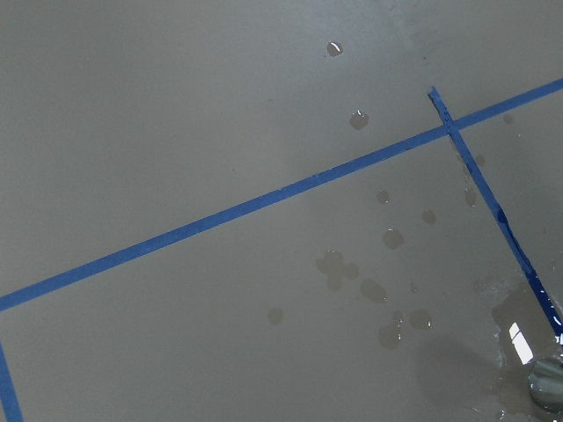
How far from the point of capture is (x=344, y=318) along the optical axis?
1.057 feet

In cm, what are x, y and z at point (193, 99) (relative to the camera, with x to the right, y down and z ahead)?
(-7.6, -9.7, 35.0)

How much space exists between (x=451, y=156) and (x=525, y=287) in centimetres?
12.8

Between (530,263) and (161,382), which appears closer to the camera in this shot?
(161,382)

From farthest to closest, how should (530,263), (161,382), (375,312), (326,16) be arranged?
(326,16)
(530,263)
(375,312)
(161,382)

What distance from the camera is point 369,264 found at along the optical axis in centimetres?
33.4

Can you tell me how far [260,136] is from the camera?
1.144 ft

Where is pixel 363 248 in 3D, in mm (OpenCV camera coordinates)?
(67, 29, 337)

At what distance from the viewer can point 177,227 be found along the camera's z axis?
1.064 ft

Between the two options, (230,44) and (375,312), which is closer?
(375,312)

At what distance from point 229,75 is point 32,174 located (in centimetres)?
17.9

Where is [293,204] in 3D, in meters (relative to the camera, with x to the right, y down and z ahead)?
(0.009, -0.007, 0.339)

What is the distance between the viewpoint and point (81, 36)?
13.85 inches

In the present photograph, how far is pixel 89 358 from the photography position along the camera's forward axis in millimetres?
296

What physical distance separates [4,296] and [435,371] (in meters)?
0.331

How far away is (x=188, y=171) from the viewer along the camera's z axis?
33.5 cm

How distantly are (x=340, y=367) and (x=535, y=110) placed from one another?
29.9cm

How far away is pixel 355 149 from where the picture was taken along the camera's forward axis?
0.356 meters

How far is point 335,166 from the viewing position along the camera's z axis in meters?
0.350

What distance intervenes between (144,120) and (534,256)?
0.351m

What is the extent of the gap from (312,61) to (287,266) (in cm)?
18.7

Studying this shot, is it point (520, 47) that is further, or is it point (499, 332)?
point (520, 47)

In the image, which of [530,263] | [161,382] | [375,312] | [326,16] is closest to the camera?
[161,382]
